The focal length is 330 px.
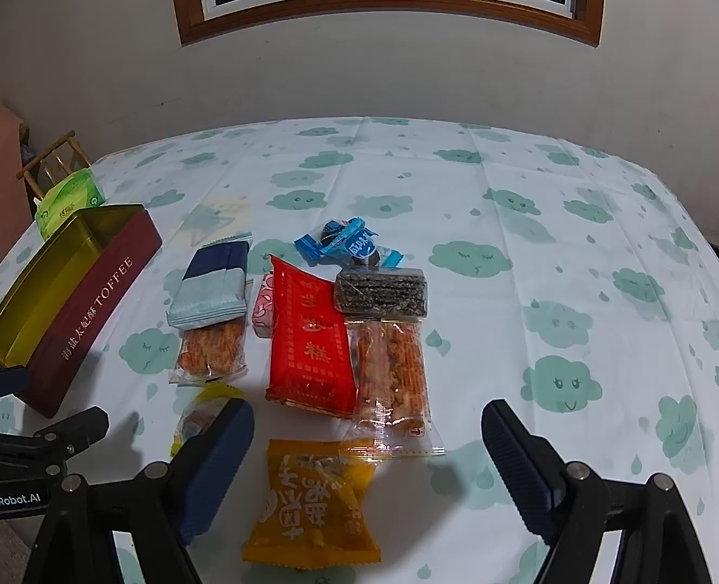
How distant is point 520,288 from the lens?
0.818 feet

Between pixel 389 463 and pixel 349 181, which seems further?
pixel 349 181

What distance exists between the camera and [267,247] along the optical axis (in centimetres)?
30.0

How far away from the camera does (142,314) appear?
0.255m

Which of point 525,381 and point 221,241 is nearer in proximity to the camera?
point 525,381

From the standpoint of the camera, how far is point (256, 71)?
100.8cm

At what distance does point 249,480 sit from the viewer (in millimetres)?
164

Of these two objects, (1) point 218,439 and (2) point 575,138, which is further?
(2) point 575,138

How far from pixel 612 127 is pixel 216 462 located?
1.469 metres

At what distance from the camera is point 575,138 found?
0.976 metres

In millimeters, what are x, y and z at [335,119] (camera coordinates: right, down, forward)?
(-42, -302, 527)

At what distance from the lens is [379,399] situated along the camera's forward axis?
0.172 metres

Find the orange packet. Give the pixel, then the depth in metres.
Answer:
(313, 508), 0.137 metres

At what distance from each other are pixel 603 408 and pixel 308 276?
0.754ft

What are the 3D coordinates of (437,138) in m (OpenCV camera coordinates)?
(0.115, -0.232, 0.453)

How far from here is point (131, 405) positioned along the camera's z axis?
19.6 centimetres

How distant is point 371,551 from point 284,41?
51.92 inches

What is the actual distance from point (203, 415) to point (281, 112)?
1241 mm
